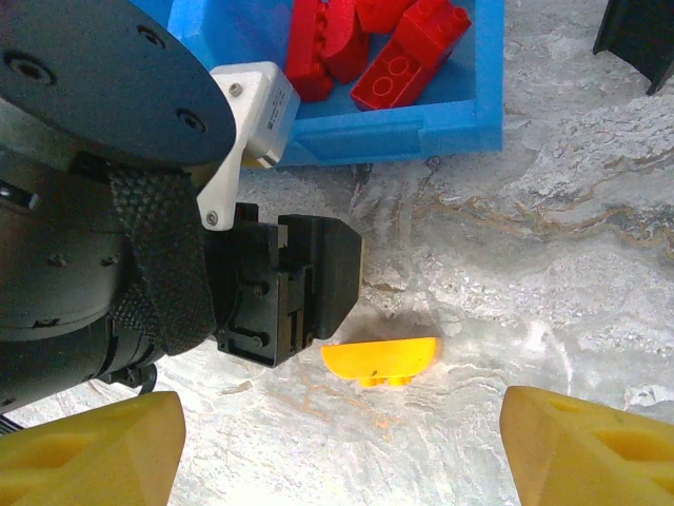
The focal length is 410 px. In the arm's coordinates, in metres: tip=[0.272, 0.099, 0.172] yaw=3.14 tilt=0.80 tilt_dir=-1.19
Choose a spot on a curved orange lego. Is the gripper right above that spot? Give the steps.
Curved orange lego: at (379, 358)
Spot straight below the gripper: (442, 385)
Gap right in the picture ~ -0.027 m
Gap up in the picture ~ 0.015 m
Picture right, in the arm's axes = (cos(yaw), sin(yaw)) = (cos(3.14), sin(3.14)) = (-1.000, 0.002)
Picture up, in the arm's axes = (-sin(yaw), cos(yaw)) = (-0.002, -1.000)
Move = gap right * picture right + gap up * picture up = -0.027 * (-1.000, 0.002) + 0.015 * (-0.002, -1.000) = (0.027, -0.015) m
New position = tip + move = (0.272, 0.099) + (0.027, -0.015) = (0.299, 0.084) m
Distance to move = sqrt(0.027**2 + (-0.015)**2) = 0.031 m
Lined up (within 0.02 m)? 0.031 >= 0.02, so no
